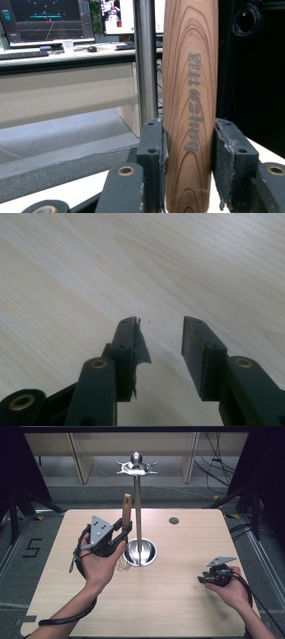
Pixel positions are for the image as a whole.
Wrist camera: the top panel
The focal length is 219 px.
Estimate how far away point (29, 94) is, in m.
1.46
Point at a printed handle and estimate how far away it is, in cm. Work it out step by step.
Location: (190, 100)
Edge pixels: (163, 111), (214, 111)
Span in pixels = 214 − 163 = 51 px
Actual span ≈ 2.2 cm
Depth = focal length × actual span ÷ span in pixels = 219 × 2.2 ÷ 51 = 9.4 cm
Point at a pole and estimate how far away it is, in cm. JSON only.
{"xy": [145, 60], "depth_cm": 18.9}
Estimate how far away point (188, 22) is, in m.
0.09
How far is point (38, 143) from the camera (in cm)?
195.0
